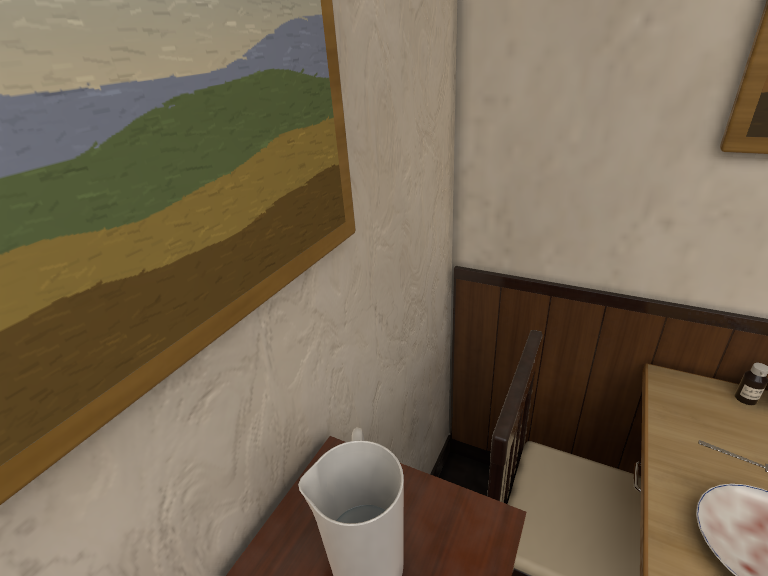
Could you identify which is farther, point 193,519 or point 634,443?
point 634,443

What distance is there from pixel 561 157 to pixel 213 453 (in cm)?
104.0

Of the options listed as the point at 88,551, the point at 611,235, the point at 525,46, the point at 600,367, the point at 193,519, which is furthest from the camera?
the point at 600,367

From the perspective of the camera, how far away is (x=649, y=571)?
80.3 centimetres

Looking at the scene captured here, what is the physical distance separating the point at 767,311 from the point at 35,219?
1.438 m

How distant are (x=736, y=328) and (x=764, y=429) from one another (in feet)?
0.809

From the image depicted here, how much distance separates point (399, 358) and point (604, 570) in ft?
2.269

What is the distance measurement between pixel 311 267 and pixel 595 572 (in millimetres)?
987

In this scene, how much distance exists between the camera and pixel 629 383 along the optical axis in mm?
1340

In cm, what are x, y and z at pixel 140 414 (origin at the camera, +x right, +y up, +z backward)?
(-27.0, -14.0, -48.6)

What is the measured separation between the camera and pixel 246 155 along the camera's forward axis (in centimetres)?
50.8

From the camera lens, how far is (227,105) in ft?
1.544

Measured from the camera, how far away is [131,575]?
0.516 metres

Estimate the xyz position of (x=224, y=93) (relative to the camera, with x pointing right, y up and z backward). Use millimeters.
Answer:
(-169, 206, -464)

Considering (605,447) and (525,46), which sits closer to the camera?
(525,46)

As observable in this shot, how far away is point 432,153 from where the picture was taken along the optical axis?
1.111 metres

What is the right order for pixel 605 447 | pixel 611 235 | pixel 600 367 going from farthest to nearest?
1. pixel 605 447
2. pixel 600 367
3. pixel 611 235

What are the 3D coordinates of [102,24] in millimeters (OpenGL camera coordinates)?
(-223, 208, -347)

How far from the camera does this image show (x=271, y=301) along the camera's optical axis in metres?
0.652

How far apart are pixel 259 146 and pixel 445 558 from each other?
633 millimetres

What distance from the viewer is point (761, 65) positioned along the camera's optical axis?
859 millimetres

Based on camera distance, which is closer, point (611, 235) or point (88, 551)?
point (88, 551)

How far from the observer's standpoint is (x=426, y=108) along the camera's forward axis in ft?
3.367
